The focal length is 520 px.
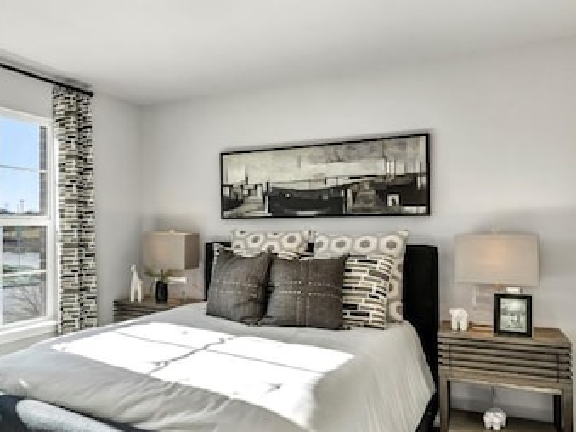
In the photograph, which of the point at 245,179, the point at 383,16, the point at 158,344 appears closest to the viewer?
the point at 158,344

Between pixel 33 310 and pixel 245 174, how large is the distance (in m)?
1.92

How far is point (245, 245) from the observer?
379 cm

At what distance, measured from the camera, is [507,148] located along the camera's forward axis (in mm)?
3566

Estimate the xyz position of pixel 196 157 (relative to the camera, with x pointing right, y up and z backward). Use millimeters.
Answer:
(-799, 501, -4429)

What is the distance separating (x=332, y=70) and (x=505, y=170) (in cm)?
132

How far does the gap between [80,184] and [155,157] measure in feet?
3.07

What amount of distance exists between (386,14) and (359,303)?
5.22ft

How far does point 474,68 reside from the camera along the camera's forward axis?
143 inches

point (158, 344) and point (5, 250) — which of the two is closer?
point (158, 344)

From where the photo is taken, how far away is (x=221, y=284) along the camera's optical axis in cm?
324

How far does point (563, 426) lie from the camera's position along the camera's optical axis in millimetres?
2980

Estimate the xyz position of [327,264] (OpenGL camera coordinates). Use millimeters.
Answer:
(213, -287, -3153)

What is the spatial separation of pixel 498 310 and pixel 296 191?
1.58 metres

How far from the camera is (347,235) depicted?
3.81 metres

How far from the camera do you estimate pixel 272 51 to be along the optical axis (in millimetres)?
3392

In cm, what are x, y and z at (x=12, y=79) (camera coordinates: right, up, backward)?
(-187, 93, -333)

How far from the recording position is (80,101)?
12.6 ft

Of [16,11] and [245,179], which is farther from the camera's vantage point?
[245,179]

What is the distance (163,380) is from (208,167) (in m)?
2.65

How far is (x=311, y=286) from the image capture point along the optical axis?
3.07 metres

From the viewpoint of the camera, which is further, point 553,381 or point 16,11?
point 553,381

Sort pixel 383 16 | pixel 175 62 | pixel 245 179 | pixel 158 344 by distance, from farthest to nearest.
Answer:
pixel 245 179 > pixel 175 62 > pixel 383 16 > pixel 158 344
